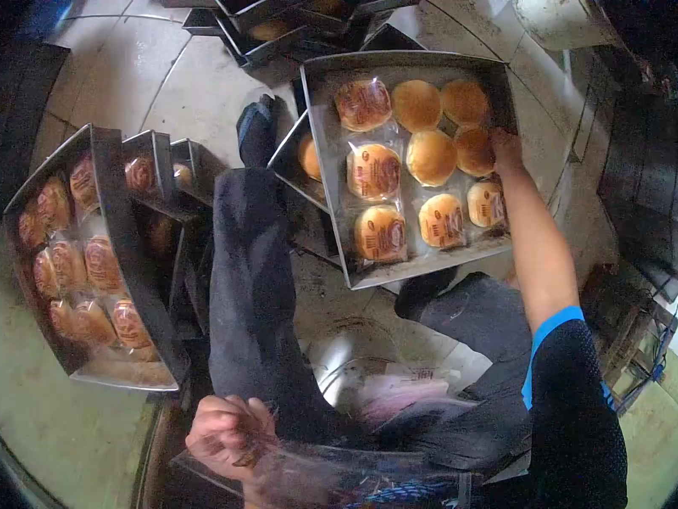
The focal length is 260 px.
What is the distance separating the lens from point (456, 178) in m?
0.489

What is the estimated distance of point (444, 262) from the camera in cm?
50.6

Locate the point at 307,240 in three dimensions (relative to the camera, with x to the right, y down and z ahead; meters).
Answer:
(-0.078, -0.036, 0.642)

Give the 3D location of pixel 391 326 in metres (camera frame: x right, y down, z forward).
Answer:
(0.160, 0.218, 0.762)

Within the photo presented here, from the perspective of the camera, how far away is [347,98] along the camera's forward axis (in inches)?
15.06

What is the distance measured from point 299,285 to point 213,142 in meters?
0.429

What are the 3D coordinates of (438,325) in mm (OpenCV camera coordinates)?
(229, 164, 553)

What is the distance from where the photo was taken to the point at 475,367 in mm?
883

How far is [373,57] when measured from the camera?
0.370 meters

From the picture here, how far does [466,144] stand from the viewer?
0.448 meters

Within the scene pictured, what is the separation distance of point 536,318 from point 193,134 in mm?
760

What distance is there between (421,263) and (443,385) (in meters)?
0.248

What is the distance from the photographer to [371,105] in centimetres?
38.9

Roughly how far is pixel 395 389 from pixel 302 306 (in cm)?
39.1

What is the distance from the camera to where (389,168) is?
0.433 m

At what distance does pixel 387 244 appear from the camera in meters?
0.476
